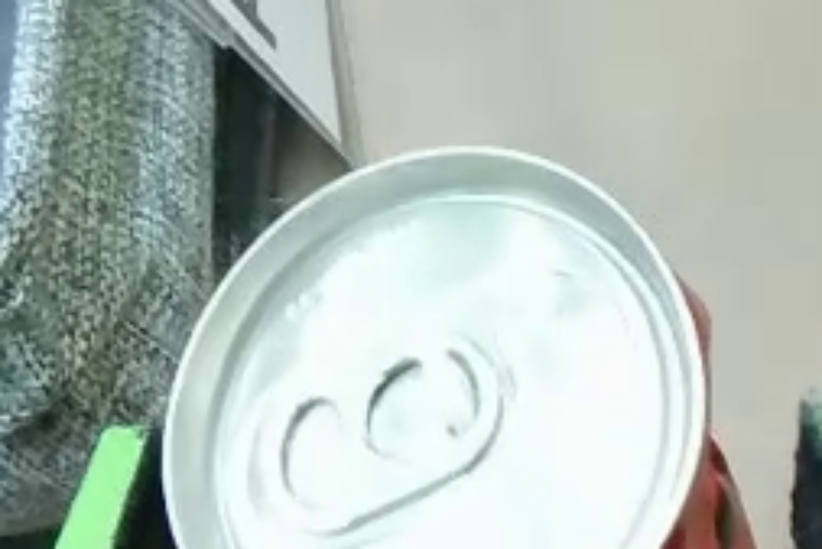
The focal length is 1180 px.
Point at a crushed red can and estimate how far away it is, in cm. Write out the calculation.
Position in the image: (446, 482)
Opposite edges: (174, 518), (707, 400)
Span in the image = sqrt((707 - 174)^2 + (518 - 400)^2) = 546 px
True span: about 5.0 cm
Distance from the camera = focal length * true span / span in the image = 1180 * 5.0 / 546 = 10.8 cm
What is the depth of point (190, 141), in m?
0.212
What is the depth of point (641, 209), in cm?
25.8
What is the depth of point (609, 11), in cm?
29.7
